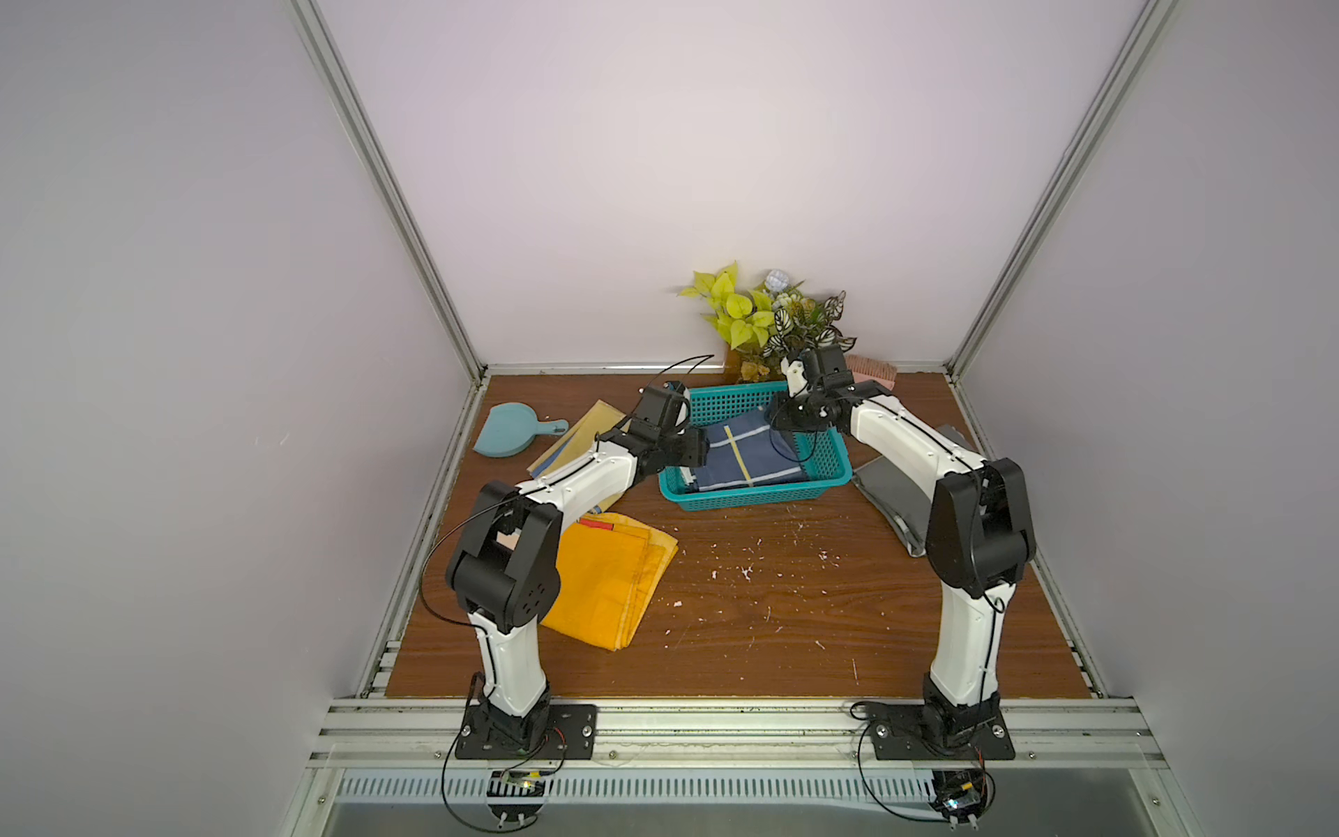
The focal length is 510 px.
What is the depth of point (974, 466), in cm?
55.1
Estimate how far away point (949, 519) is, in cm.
52.2
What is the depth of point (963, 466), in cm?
55.1
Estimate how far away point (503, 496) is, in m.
0.516
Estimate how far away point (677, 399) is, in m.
0.768
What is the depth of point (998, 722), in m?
0.753
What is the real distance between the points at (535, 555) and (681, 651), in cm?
43.9
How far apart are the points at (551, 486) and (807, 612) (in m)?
0.539
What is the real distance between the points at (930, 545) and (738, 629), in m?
0.400
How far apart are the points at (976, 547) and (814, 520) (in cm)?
45.5
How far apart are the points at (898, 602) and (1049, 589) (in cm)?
30.6
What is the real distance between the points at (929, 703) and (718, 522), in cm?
43.9
